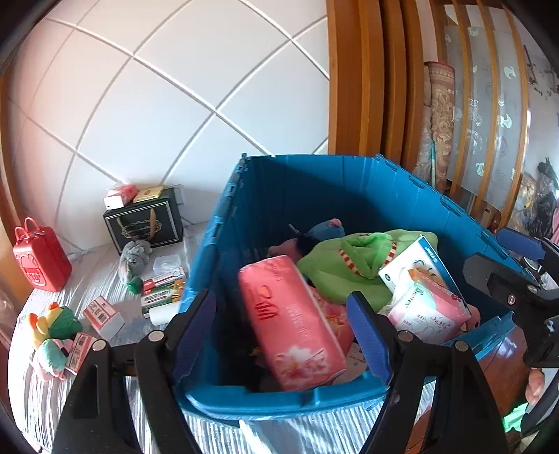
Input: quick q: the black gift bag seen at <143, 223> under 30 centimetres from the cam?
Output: No.
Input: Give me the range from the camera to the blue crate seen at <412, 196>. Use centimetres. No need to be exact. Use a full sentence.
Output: Looking through the camera, the blue crate seen at <412, 196> is about 40 centimetres away.
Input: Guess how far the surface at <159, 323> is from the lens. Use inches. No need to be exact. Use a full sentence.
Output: Along the camera's viewing axis, the surface at <159, 323> is 17 inches out.
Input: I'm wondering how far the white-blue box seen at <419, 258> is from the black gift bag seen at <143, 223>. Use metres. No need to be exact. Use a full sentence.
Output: The actual distance between the black gift bag seen at <143, 223> and the white-blue box seen at <419, 258> is close to 0.77 metres.
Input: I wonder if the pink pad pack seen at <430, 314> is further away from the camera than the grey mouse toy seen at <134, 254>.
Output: No.
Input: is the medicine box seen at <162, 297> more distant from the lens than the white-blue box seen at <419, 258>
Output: Yes.
